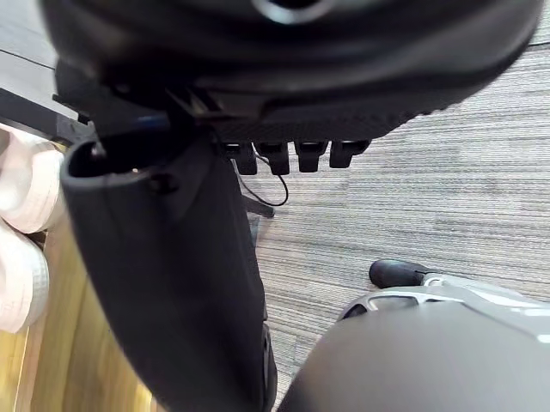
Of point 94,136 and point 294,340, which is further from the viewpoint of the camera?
point 294,340

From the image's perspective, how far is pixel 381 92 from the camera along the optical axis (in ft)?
0.169

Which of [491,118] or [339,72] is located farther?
[491,118]

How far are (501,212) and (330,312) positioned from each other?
383 mm

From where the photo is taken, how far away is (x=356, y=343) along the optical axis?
0.108m

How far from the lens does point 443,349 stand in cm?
7.1

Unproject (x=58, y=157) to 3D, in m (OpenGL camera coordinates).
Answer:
(-0.208, 0.051, -0.242)

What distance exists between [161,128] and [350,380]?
0.097 meters

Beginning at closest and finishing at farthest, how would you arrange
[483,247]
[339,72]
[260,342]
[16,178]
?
[339,72]
[260,342]
[16,178]
[483,247]

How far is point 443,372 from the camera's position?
64 millimetres

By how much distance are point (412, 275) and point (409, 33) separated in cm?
52.9

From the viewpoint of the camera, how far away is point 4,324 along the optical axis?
21.5 cm

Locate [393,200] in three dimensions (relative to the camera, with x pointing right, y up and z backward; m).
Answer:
(0.242, 0.023, -0.553)

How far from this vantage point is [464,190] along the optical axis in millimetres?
505

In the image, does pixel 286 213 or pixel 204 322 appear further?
pixel 286 213

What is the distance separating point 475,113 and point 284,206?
448mm

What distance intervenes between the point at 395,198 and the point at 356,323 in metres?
0.485

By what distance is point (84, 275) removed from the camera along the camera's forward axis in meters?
0.280

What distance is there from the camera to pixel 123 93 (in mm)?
48

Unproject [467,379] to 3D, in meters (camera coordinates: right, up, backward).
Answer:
(0.045, -0.040, -0.061)

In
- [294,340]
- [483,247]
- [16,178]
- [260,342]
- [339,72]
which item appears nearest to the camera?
[339,72]

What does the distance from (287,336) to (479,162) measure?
542 mm

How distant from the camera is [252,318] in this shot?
0.065m
